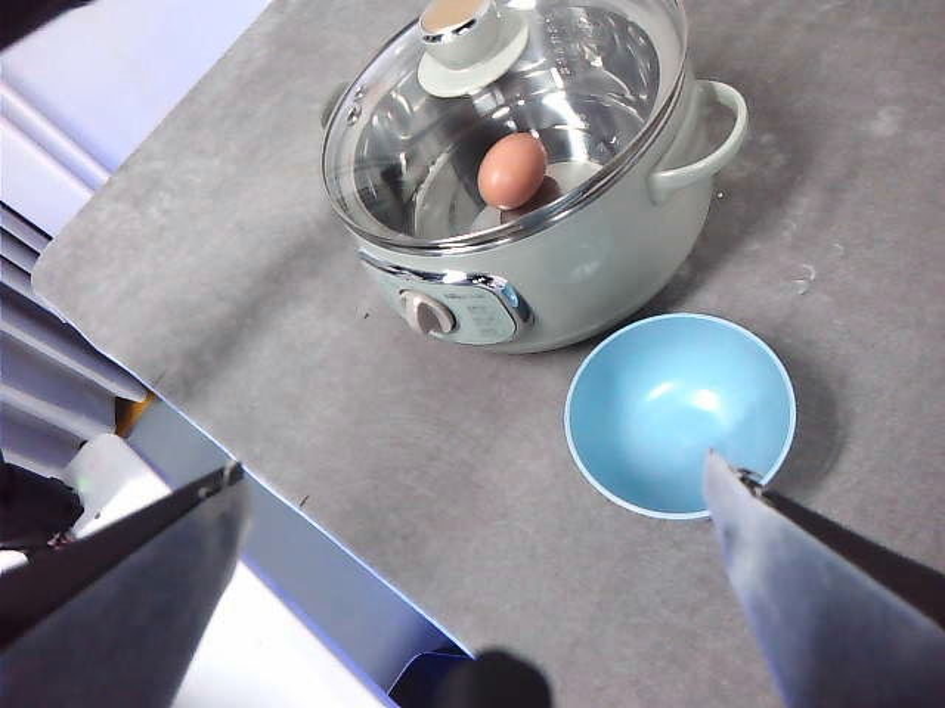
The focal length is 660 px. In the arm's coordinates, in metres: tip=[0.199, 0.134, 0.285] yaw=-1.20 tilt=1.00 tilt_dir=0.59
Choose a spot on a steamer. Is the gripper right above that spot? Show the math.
Steamer: at (589, 267)
Going straight down, the gripper lands at: (646, 681)
Error right in the picture ≈ 0.006 m (measured in the arm's xy plane; from this camera angle, the point appears left of the landing spot)
Error up in the picture ≈ 0.198 m
Picture right, in the arm's axes = (cos(yaw), sin(yaw)) = (cos(-1.20), sin(-1.20)) = (0.362, -0.932)
Picture up, in the arm's axes = (-sin(yaw), cos(yaw)) = (0.932, 0.362)
Move = error right × picture right + error up × picture up = 0.006 × (0.362, -0.932) + 0.198 × (0.932, 0.362) = (0.187, 0.066) m
New position = tip + move = (0.199, 0.134) + (0.187, 0.066) = (0.386, 0.200) m
Length of the move = √(0.187² + 0.066²) = 0.198 m
Lined up (within 0.02 m)? 0.198 ≥ 0.02, so no
